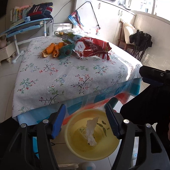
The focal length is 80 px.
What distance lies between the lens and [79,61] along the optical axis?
241 millimetres

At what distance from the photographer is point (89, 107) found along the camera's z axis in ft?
1.11

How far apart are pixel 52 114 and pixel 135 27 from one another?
1.92 metres

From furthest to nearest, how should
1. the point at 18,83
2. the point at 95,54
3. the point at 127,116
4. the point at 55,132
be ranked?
the point at 127,116
the point at 95,54
the point at 18,83
the point at 55,132

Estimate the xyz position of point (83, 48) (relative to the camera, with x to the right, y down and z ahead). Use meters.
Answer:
(-0.005, -0.114, 0.236)

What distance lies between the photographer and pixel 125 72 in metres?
0.25

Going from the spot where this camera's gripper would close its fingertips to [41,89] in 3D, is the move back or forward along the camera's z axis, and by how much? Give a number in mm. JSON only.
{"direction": "forward", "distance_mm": 22}

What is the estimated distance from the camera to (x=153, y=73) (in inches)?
3.28

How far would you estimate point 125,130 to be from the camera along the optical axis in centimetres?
6.2

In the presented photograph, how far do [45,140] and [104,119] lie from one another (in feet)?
1.07

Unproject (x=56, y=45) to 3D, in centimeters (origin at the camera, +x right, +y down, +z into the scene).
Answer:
(-11.0, -15.3, 26.9)

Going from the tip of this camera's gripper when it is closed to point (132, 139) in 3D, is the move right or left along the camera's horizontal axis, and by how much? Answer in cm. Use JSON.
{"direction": "right", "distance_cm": 3.9}

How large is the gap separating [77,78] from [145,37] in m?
1.31

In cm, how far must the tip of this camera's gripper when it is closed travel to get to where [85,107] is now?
18.9

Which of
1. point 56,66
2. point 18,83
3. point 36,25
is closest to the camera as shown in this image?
point 18,83

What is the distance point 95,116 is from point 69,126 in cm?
12.7

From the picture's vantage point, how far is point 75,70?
0.670 ft

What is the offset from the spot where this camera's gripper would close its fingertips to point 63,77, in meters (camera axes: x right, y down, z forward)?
(-0.049, -0.051, 0.049)

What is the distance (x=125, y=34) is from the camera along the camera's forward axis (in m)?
1.12

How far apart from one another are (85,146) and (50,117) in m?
0.42

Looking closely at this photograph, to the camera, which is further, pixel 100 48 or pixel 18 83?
pixel 100 48

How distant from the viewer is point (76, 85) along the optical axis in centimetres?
18.3

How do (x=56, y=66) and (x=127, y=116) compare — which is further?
(x=127, y=116)

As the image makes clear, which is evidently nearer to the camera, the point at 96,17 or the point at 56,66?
the point at 56,66

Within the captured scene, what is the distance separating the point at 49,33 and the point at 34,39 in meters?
0.79

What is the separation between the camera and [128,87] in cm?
36.6

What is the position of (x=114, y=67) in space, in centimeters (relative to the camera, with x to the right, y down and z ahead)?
(9.1, -5.4, 23.6)
